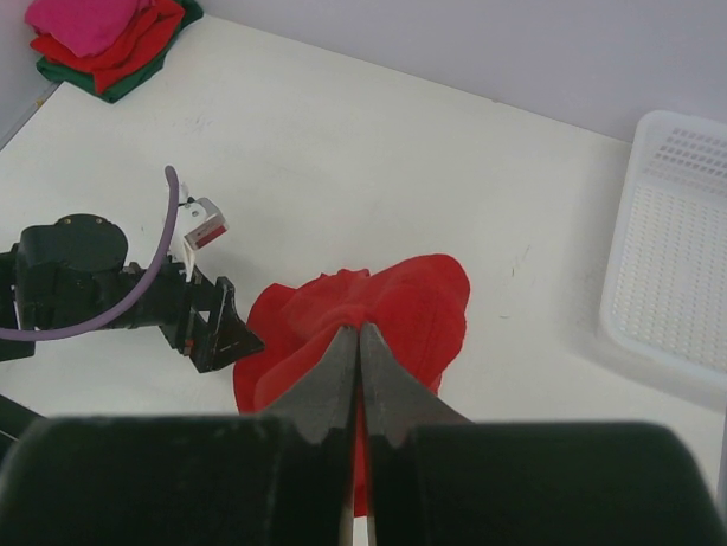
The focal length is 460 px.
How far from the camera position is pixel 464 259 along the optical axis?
2.112 feet

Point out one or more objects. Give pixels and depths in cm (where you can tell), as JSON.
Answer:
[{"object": "white lattice basket", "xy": [681, 244], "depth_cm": 64.6}, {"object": "red cloth", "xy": [396, 303]}]

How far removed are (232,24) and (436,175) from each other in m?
0.49

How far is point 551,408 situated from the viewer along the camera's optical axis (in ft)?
1.84

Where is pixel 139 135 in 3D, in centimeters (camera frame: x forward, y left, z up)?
(74.2, 36.2, 22.2)

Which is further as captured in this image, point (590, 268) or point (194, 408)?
point (590, 268)

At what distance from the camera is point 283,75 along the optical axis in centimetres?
79.1

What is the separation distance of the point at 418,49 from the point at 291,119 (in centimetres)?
23.0

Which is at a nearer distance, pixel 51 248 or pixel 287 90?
pixel 51 248

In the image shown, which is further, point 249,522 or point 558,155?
point 558,155

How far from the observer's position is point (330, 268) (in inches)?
25.23

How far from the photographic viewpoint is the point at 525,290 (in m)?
0.62

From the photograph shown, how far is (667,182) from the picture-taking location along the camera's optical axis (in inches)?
26.87

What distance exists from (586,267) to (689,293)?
0.446 ft

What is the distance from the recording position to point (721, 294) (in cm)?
61.5

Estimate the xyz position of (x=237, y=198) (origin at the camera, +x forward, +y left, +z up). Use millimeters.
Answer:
(691, 188, 111)

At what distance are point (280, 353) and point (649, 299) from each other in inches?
19.28

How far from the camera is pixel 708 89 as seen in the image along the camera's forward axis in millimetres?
606
